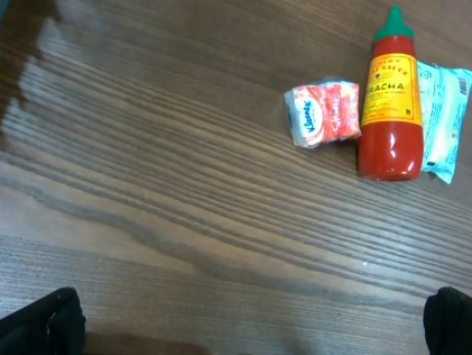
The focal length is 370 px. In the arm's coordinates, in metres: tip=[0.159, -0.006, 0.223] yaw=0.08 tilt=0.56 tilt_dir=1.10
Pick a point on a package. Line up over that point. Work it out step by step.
Package: at (444, 83)
Spot straight below the gripper: (173, 219)
Error right in the image ≈ 0.272 m
Error up in the image ≈ 0.140 m
Image right, in the arm's axes = (cos(yaw), sin(yaw)) = (cos(0.08), sin(0.08)) = (0.997, 0.080)
Image up, in the arm's axes = (-sin(yaw), cos(yaw)) = (-0.080, 0.997)
Move = error right × image right + error up × image up = 0.272 × (0.997, 0.080) + 0.140 × (-0.080, 0.997) = (0.260, 0.161) m
Target = tip + move = (0.159, -0.006) + (0.260, 0.161) = (0.419, 0.155) m
Length of the move = √(0.260² + 0.161²) = 0.306 m
Already lined up (within 0.02 m)? 0.306 ≥ 0.02, so no
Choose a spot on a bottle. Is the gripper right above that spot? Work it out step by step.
Bottle: at (391, 130)
Spot straight below the gripper: (173, 219)
Error right in the image ≈ 0.190 m
Error up in the image ≈ 0.083 m
Image right, in the arm's axes = (cos(yaw), sin(yaw)) = (cos(0.08), sin(0.08)) = (0.997, 0.080)
Image up, in the arm's axes = (-sin(yaw), cos(yaw)) = (-0.080, 0.997)
Move = error right × image right + error up × image up = 0.190 × (0.997, 0.080) + 0.083 × (-0.080, 0.997) = (0.183, 0.098) m
Target = tip + move = (0.159, -0.006) + (0.183, 0.098) = (0.342, 0.092) m
Length of the move = √(0.183² + 0.098²) = 0.208 m
Lined up (within 0.02 m)? 0.208 ≥ 0.02, so no
